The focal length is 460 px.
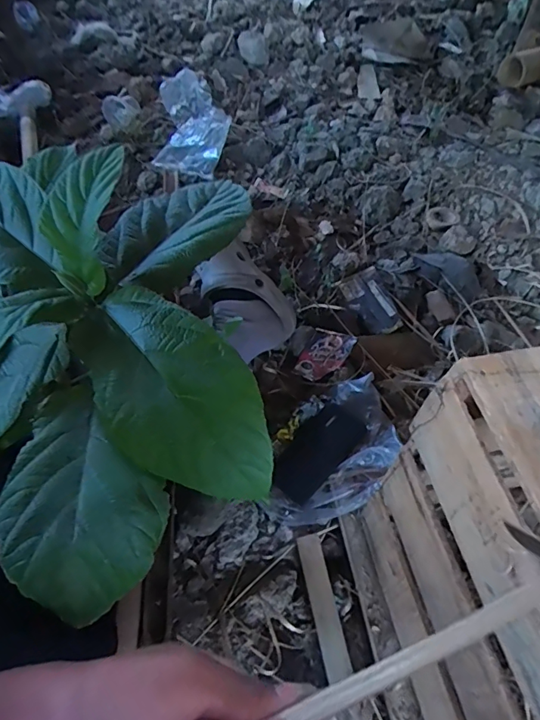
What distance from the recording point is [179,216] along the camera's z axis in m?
0.503

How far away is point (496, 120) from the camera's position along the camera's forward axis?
116.7cm

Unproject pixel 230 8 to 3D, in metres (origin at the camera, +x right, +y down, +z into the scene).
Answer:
(-0.117, -1.049, 1.386)

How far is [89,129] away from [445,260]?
2.708ft

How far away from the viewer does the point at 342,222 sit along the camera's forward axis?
3.256ft

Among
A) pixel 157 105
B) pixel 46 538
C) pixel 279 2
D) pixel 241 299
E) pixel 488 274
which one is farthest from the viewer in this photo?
pixel 279 2

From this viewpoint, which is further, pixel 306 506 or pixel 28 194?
pixel 306 506

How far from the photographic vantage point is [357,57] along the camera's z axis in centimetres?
128.2

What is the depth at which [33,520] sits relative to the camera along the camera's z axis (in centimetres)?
37.7

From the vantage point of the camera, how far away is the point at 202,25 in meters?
1.269

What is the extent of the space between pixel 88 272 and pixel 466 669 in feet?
1.501

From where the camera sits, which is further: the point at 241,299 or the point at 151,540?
the point at 241,299

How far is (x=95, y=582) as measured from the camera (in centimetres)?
39.2

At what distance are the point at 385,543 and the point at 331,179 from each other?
0.782m

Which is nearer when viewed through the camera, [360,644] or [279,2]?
[360,644]

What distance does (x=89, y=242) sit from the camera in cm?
35.5

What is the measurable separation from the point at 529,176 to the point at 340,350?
672 mm

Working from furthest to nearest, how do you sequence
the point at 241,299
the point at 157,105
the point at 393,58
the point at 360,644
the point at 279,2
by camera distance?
1. the point at 279,2
2. the point at 393,58
3. the point at 157,105
4. the point at 241,299
5. the point at 360,644

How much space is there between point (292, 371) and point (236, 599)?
37.0cm

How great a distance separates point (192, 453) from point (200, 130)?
0.891 meters

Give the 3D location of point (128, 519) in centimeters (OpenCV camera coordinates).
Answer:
(-11.8, 13.3, 38.6)

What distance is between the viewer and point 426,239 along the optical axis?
98.2cm

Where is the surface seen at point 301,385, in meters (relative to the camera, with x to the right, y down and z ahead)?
(0.053, 0.044, 0.787)
